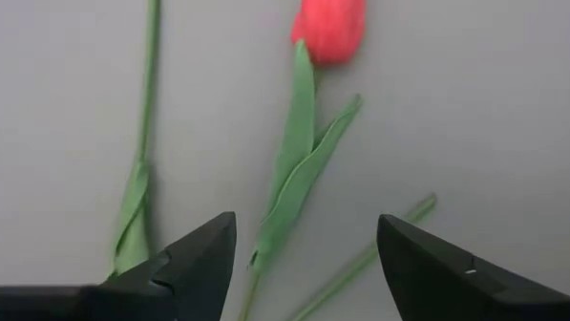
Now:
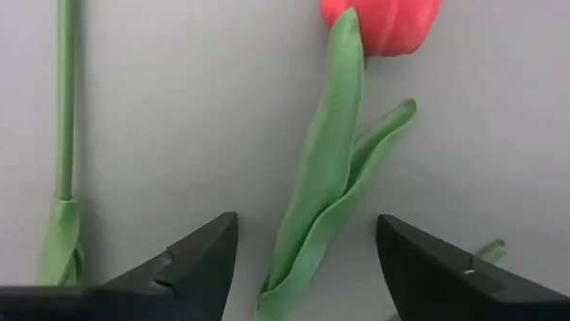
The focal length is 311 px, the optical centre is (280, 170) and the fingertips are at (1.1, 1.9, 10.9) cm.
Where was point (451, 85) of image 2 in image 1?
[384, 83]
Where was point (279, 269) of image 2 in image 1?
[270, 205]
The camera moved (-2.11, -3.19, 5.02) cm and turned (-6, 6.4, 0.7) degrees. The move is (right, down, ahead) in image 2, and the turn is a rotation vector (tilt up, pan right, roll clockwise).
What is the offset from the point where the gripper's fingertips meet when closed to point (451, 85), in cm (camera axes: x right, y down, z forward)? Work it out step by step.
Match in image 1: (384, 83)
Lens distortion: small
Corrected for the turn = (384, 83) rotated by (6, -6.4, -0.7) degrees = (348, 49)
Shift in x = 348 - 451 = -103 px
Pixels from centre = 348 - 280 = 68 px
Depth = (focal length * move right - pixels from centre * move ahead) / shift = (311 * (-2.11) - 68 * 5.02) / (-103) = (-656.21 - 341.36) / (-103) = -997.57 / (-103) = 9.7 cm
Right of the camera = (x - centre x) * depth / focal length = (451 - 280) * 9.7 / 311 = 5.3 cm
Down from the camera = (y - centre y) * depth / focal length = (85 - 170) * 9.7 / 311 = -2.7 cm
From the fingertips = (right, down, depth) - fingertips = (5.3, -2.7, 9.7) - (1.1, 1.9, 10.9) = (4.2, -4.6, -1.2) cm
Between the fingers? no
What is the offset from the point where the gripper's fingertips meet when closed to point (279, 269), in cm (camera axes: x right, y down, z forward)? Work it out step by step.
Match in image 1: (270, 205)
Lens distortion: small
Corrected for the turn = (270, 205) rotated by (6, -6.4, -0.7) degrees = (235, 173)
Shift in y = 173 - 269 = -96 px
Pixels from centre = 173 - 170 = 3 px
Depth = (focal length * move down - pixels from centre * move ahead) / shift = (311 * (-3.19) - 3 * 5.02) / (-96) = (-992.09 - 15.06) / (-96) = -1007.15 / (-96) = 10.5 cm
Right of the camera = (x - centre x) * depth / focal length = (279 - 280) * 10.5 / 311 = 0.0 cm
Down from the camera = (y - centre y) * depth / focal length = (269 - 170) * 10.5 / 311 = 3.3 cm
From the fingertips = (right, down, depth) - fingertips = (0.0, 3.3, 10.5) - (1.1, 1.9, 10.9) = (-1.1, 1.4, -0.4) cm
Between the fingers? maybe
